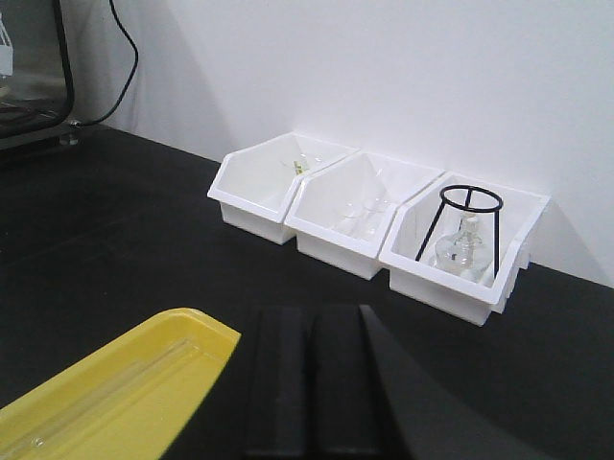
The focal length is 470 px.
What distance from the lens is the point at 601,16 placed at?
594 millimetres

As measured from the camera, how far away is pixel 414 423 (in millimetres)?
70

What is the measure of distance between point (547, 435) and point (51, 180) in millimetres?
917

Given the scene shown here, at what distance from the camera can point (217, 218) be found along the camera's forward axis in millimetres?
825

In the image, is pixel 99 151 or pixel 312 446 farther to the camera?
pixel 99 151

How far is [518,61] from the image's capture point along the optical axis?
0.664 metres

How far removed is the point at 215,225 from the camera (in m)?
0.803

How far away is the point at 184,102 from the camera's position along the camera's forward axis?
107.0 cm

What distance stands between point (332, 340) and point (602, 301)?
2.271 feet

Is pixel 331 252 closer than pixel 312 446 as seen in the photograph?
No

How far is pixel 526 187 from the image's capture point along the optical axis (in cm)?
71.6

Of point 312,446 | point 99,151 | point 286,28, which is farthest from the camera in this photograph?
point 99,151

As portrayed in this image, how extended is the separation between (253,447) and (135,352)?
19.01 inches

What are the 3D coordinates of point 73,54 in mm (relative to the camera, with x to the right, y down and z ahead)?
(-587, -402, 1207)

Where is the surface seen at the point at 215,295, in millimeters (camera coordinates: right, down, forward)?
(-120, 109, 628)

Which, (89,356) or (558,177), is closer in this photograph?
(89,356)

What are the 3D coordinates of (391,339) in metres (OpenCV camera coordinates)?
(0.018, 0.027, 0.099)

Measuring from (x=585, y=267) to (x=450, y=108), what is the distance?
1.016ft

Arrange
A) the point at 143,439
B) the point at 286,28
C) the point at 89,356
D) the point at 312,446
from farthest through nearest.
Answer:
the point at 286,28, the point at 89,356, the point at 143,439, the point at 312,446

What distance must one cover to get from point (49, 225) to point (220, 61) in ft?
1.482

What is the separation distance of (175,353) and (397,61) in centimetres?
54.5

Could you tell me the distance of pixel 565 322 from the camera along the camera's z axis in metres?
0.611

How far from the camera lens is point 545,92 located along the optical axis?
0.657 meters
